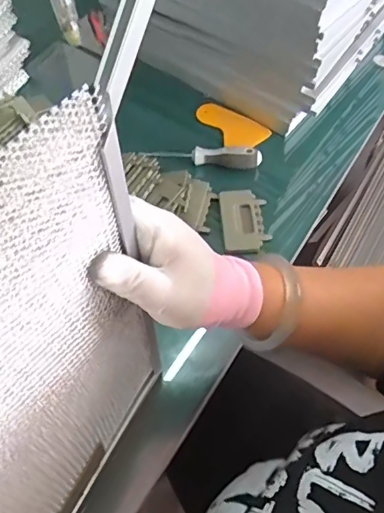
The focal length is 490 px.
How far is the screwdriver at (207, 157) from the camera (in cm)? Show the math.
Opposite edges: (137, 153), (262, 155)
Real size parallel to the image plane ≈ 16.1 cm
Apparent size = √((262 - 137)² + (155 - 153)²) = 125 px
Distance from the camera = focal length × real size / apparent size = 490 × 16.1 / 125 = 63.1 cm
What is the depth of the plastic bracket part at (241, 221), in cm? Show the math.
Opposite edges: (244, 189), (244, 252)
Real size parallel to the image plane ≈ 7.6 cm
Apparent size = 252 - 189 = 63 px
Distance from the camera = focal length × real size / apparent size = 490 × 7.6 / 63 = 59.1 cm
